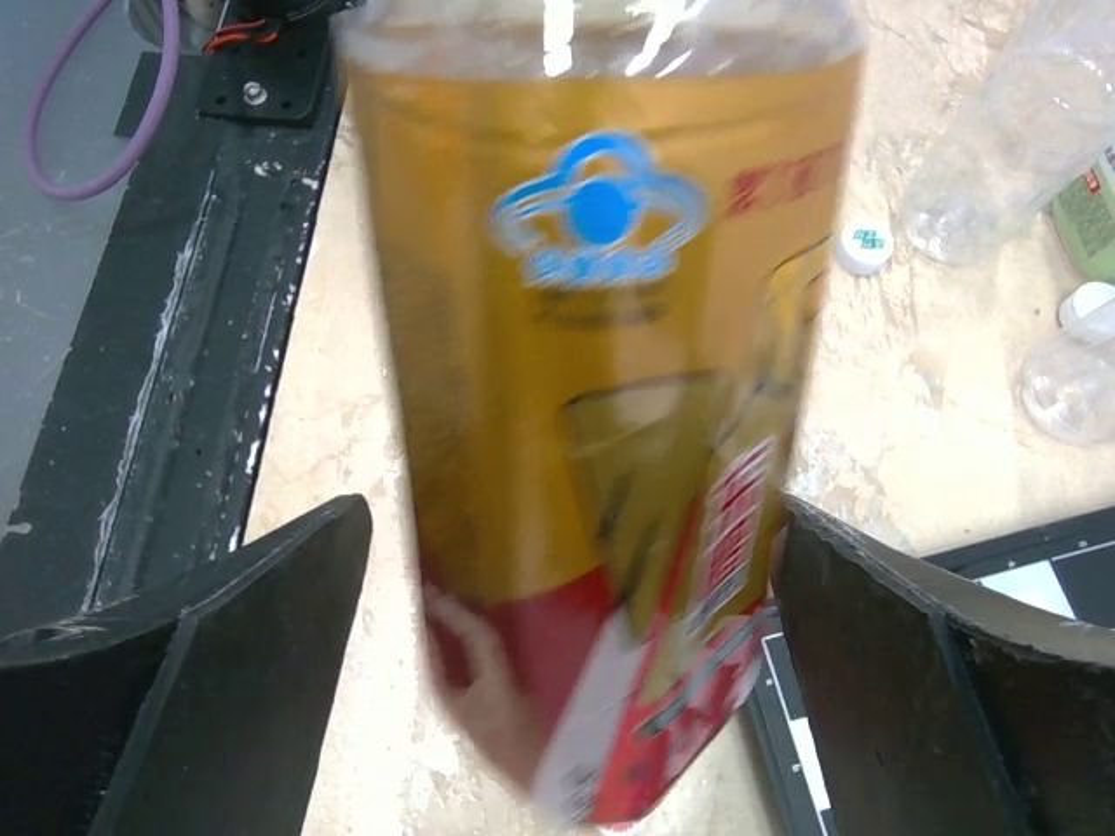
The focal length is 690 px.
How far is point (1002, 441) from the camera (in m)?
0.355
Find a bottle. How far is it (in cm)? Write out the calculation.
Position in the image: (1035, 126)
Opposite edges: (973, 94), (1079, 173)
Apparent size = √((1079 - 973)² + (173 - 94)²) = 132 px
True size ≈ 6.1 cm
Distance = focal length × true size / apparent size = 690 × 6.1 / 132 = 31.9 cm
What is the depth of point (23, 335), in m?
0.362
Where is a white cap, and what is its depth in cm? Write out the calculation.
Position in the image: (864, 248)
Opposite edges: (857, 221), (870, 273)
Apparent size = √((870 - 857)² + (273 - 221)²) = 54 px
True size ≈ 3.1 cm
Distance = focal length × true size / apparent size = 690 × 3.1 / 54 = 39.6 cm
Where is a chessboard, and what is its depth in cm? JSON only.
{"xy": [1054, 566], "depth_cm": 31.4}
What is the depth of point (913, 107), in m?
0.427
